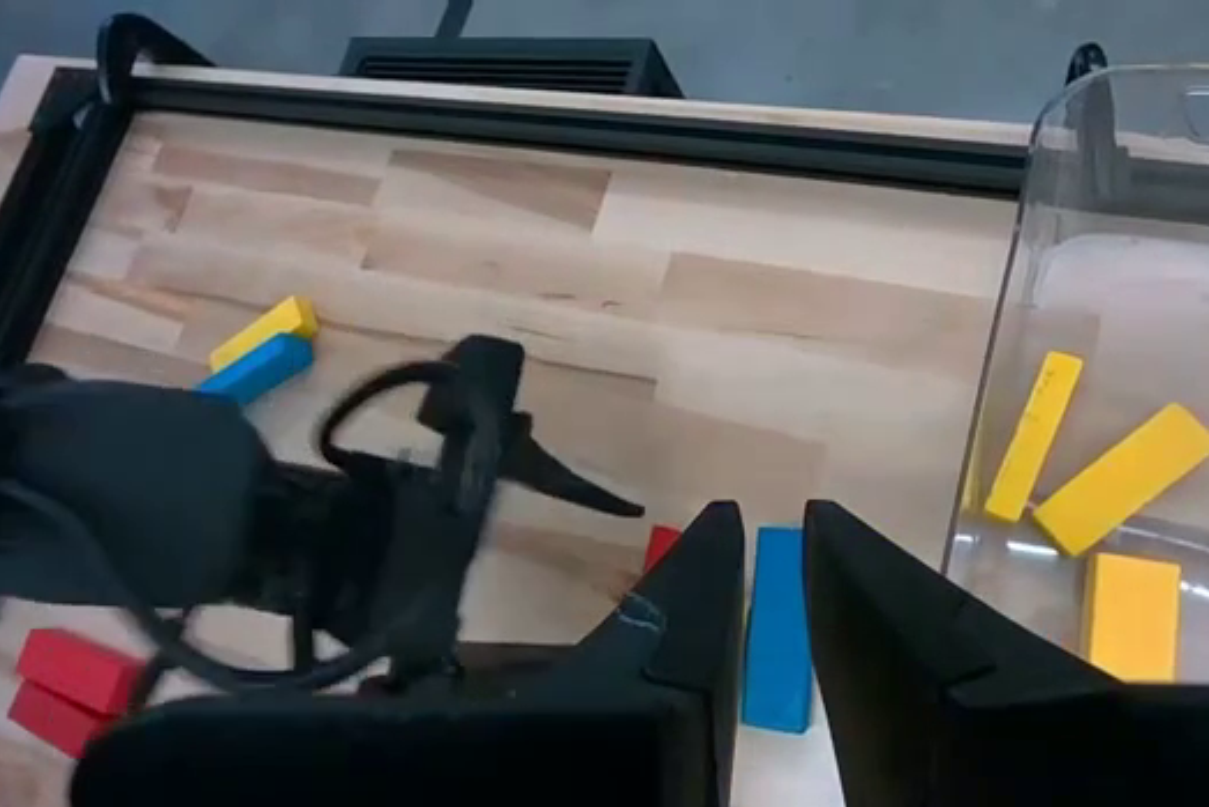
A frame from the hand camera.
1. If the robot picked up the yellow block @ (x=1163, y=449) and set it down at the small solid red rectangular block @ (x=75, y=667), would the object move farther from the camera or closer to the camera?
farther
2. which direction does the narrow yellow wooden brick @ (x=290, y=320) have to move sideways to be centered in the pic?
right
3. Imagine the robot picked up the narrow yellow wooden brick @ (x=290, y=320) and placed it at the yellow block @ (x=1163, y=449). Would it have moved the object closer to the camera or farther from the camera?
closer
4. Down or up in the picture: which way must the yellow block @ (x=1163, y=449) go to end up at the blue block @ (x=777, y=646)?
down
5. Moving the narrow yellow wooden brick @ (x=290, y=320) toward the blue block @ (x=777, y=646): up or down, as seen in the picture?
down
6. The blue block @ (x=777, y=646) is the target. Which way does the narrow yellow wooden brick @ (x=290, y=320) have to move in the image to reach it, right or left?
right
7. Can you tell me if the yellow block @ (x=1163, y=449) is narrow enough for a gripper that opens to 6 cm?
Yes
